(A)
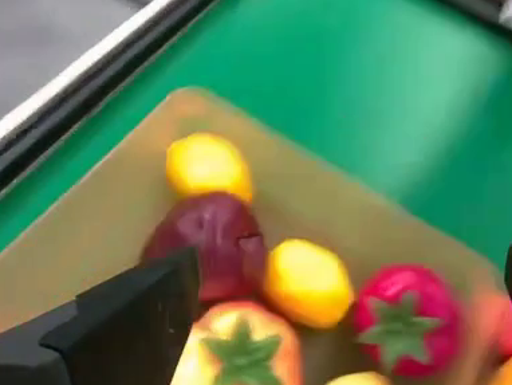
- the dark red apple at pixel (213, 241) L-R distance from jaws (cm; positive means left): 7.1
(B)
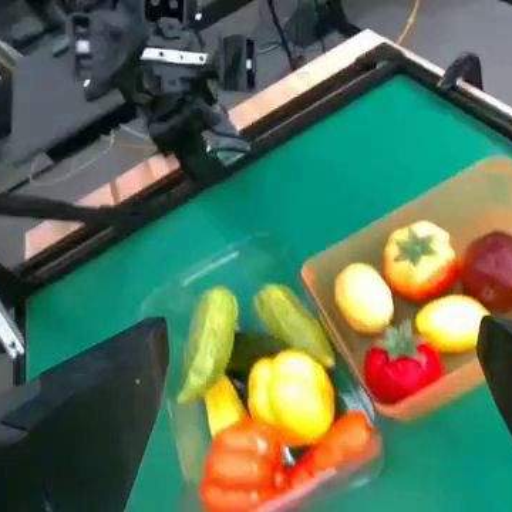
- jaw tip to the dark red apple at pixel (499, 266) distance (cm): 35.8
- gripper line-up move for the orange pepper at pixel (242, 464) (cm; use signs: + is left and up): [4.6, -21.5]
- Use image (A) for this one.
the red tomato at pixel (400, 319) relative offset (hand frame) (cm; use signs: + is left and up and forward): [-3.8, -10.3, 11.9]
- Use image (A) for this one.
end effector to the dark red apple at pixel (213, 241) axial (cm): 12.9
